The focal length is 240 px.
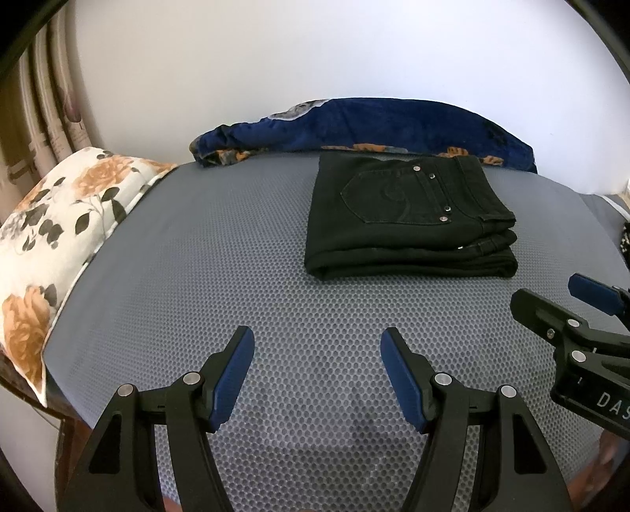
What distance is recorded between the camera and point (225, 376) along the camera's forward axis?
7.8 centimetres

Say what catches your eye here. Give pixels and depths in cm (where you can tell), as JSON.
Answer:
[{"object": "floral pillow", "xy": [59, 236]}, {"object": "pants", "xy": [410, 221], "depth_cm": 26.0}, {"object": "blue blanket", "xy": [374, 126], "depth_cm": 39.5}]

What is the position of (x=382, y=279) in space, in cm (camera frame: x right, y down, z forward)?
(6.8, 1.3, 24.1)

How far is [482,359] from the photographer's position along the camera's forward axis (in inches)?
6.61

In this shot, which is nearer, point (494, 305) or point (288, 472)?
point (288, 472)

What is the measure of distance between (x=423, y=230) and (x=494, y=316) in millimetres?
120

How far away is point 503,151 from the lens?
0.363 meters

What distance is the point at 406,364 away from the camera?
0.274ft

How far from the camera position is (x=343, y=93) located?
43.7 cm

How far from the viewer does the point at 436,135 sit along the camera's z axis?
38.0 cm

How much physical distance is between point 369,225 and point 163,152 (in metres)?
0.691

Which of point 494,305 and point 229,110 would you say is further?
point 229,110

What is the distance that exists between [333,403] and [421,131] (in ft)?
1.527

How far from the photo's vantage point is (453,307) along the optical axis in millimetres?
207

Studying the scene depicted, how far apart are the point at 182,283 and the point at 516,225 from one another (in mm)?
483

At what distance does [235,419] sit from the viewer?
0.161 meters

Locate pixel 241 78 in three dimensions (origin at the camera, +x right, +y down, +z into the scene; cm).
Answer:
(-17.5, -44.6, 43.0)

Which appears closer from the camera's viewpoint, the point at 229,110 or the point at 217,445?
the point at 217,445
